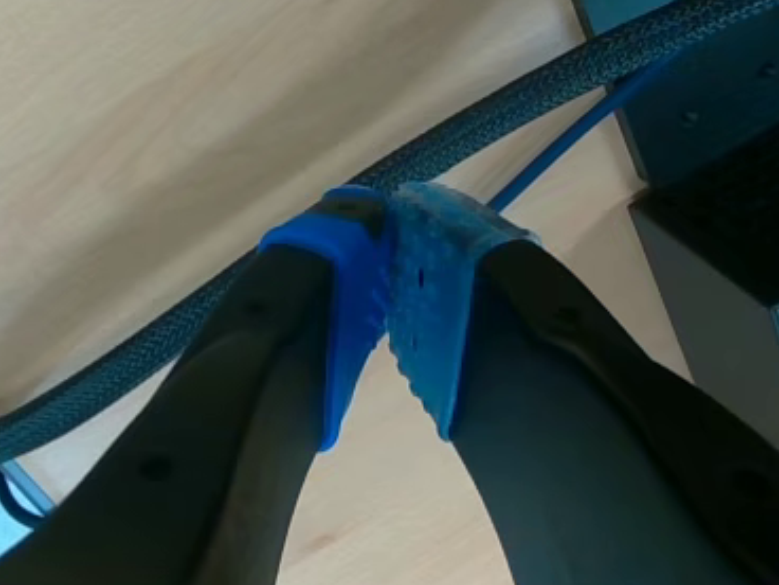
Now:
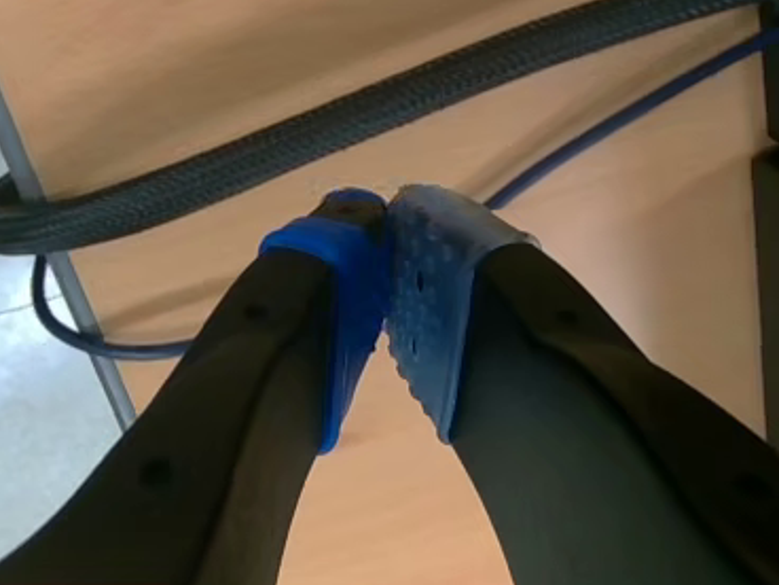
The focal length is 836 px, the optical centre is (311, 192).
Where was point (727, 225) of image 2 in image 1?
[623, 266]
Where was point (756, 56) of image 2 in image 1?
[612, 113]
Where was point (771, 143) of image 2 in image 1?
[643, 185]
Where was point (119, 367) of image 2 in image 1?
hidden
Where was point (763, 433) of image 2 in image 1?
hidden
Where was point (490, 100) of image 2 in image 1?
hidden
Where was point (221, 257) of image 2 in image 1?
hidden
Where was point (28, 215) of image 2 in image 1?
out of view
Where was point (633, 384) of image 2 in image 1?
on the gripper
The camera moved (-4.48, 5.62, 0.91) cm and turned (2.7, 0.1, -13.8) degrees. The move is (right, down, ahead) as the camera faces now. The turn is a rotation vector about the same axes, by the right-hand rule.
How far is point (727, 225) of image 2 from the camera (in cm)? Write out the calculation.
Match in image 1: (623, 266)
Lens distortion: small
Without the rotation = (623, 266) rotated by (-2.7, -0.1, 13.8) degrees = (592, 378)
Parallax in y = 378 − 225 = 153 px
Pixels from centre = 378 − 192 = 186 px
Depth = (focal length × move down − pixels from centre × move ahead) / parallax = (836 × 5.62 − 186 × 0.91) / 153 = (4698.32 − 169.26) / 153 = 4529.06 / 153 = 29.6 cm
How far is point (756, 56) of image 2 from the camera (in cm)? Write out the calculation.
Match in image 1: (612, 113)
Lens distortion: small
Without the rotation = (612, 113) rotated by (-2.7, -0.1, 13.8) degrees = (615, 226)
Parallax in y = 226 − 56 = 170 px
Pixels from centre = 226 − 192 = 34 px
Depth = (focal length × move down − pixels from centre × move ahead) / parallax = (836 × 5.62 − 34 × 0.91) / 170 = (4698.32 − 30.94) / 170 = 4667.38 / 170 = 27.5 cm
